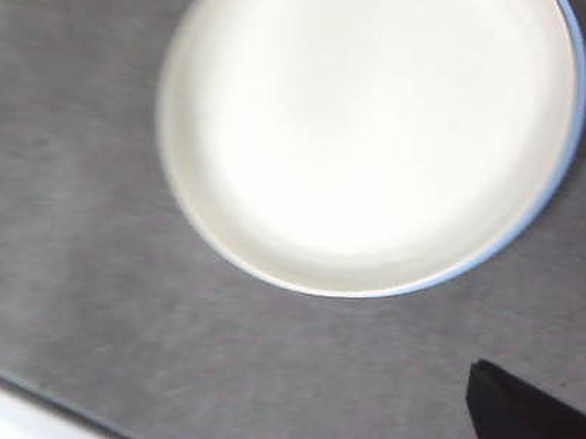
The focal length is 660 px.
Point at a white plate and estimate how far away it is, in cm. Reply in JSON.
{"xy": [375, 82], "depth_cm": 35.3}
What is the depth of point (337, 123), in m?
0.357
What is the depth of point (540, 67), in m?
0.320
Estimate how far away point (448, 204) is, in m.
0.330
